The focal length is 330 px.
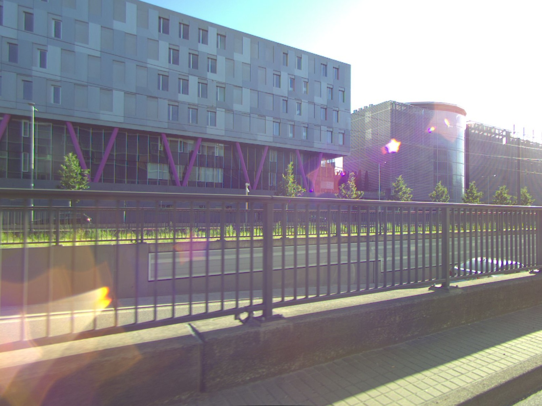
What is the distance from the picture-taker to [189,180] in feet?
158

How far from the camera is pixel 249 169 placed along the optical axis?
2099 inches

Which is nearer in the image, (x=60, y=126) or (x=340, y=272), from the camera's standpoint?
(x=340, y=272)

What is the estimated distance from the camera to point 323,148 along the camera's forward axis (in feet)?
191

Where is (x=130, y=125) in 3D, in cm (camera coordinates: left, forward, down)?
(1795, 4289, -950)

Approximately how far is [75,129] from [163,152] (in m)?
10.5

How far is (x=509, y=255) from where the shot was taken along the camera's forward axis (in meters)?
4.72

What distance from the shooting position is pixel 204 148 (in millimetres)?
49388

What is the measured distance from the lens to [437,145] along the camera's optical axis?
73124 millimetres

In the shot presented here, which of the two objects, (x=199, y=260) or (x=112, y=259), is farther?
(x=199, y=260)

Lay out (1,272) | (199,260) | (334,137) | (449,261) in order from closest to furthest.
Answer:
(449,261) < (1,272) < (199,260) < (334,137)

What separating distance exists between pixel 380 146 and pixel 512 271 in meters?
66.3

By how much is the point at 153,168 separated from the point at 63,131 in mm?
10980

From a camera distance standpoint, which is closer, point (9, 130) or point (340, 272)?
point (340, 272)

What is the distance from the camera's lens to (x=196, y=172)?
1918 inches

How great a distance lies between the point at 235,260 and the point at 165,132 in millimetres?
39122

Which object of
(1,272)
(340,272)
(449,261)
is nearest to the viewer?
(449,261)

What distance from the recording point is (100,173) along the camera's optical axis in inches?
1664

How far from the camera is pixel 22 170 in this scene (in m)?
38.3

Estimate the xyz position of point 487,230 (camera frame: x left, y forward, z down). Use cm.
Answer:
(-296, 451, 36)

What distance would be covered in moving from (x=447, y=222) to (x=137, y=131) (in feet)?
151

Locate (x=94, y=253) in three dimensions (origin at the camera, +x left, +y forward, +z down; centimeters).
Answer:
(475, 904, 132)

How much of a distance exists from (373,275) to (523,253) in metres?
9.47
